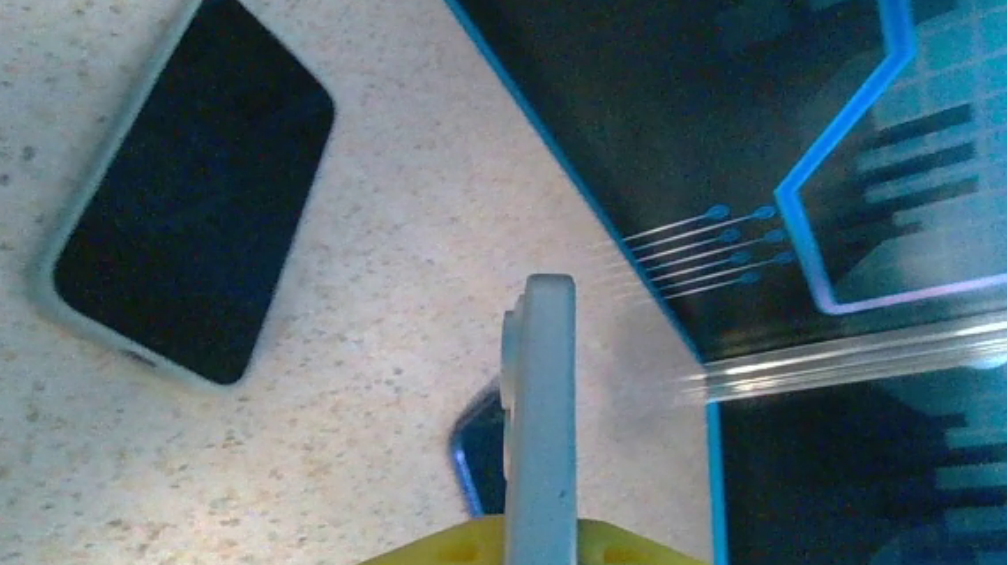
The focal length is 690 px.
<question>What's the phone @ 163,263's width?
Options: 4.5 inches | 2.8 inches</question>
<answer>2.8 inches</answer>
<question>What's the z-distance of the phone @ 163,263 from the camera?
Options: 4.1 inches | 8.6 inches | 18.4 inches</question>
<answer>8.6 inches</answer>
